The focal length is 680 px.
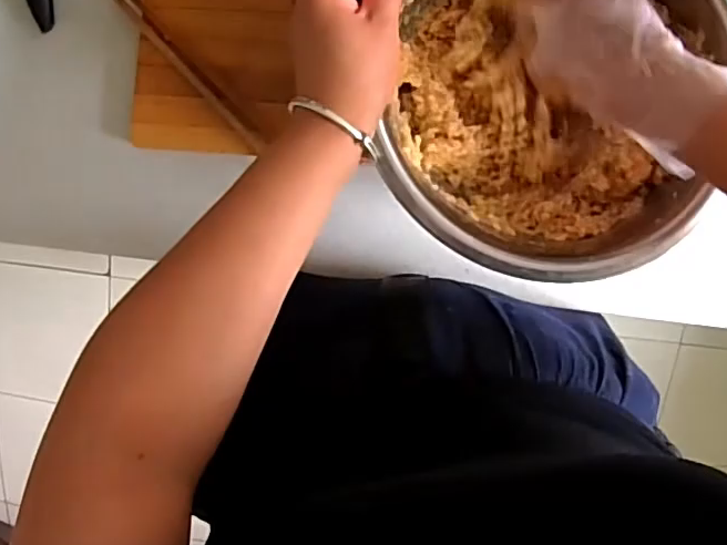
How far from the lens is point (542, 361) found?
0.379 m

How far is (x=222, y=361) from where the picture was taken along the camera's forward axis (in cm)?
31.5

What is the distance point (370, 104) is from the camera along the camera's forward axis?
34.5 centimetres

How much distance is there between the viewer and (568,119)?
0.469m

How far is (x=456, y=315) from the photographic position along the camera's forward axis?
39.9cm

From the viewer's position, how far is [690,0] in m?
0.394

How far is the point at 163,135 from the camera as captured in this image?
489 millimetres

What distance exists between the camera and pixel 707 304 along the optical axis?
24.06 inches

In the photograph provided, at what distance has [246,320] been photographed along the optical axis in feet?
1.075
